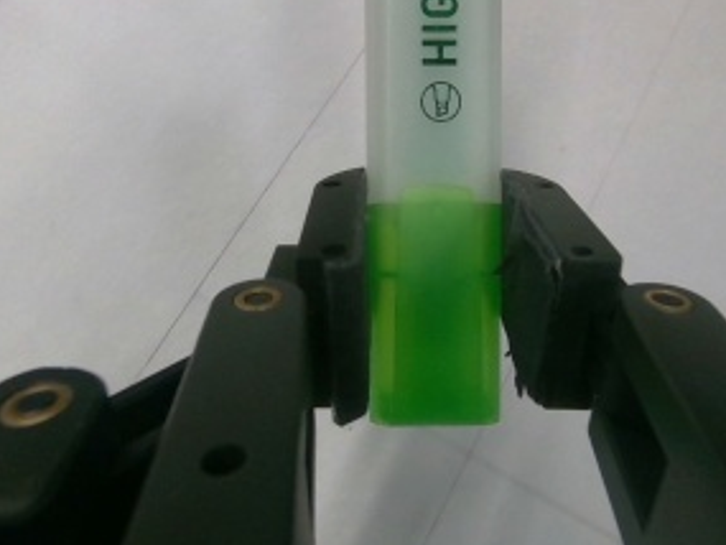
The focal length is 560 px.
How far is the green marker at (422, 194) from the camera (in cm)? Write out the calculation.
Actual size ≈ 2.1 cm
Edges: (370, 194), (498, 194)
Size in pixels = 498 − 370 = 128 px
Distance = focal length × actual size ÷ size in pixels = 560 × 2.1 ÷ 128 = 9.2 cm
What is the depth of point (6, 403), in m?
0.061
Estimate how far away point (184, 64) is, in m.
0.189
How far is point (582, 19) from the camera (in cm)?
19.4
